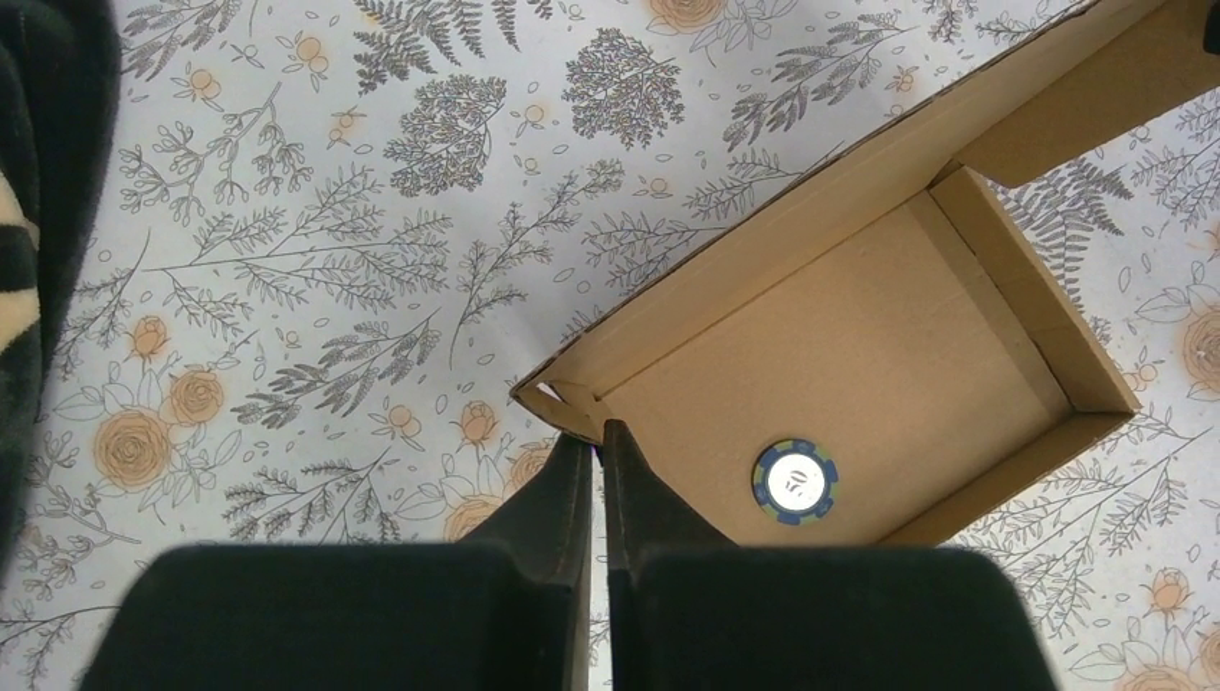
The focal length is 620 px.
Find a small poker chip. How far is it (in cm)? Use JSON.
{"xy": [794, 468], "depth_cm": 28.9}
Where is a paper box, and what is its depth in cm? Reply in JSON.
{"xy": [871, 330], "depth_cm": 29.2}
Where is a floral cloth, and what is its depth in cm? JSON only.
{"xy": [417, 173], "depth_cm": 31.0}
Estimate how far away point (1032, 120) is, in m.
0.199
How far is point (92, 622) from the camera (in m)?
0.302
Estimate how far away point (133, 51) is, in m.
0.317
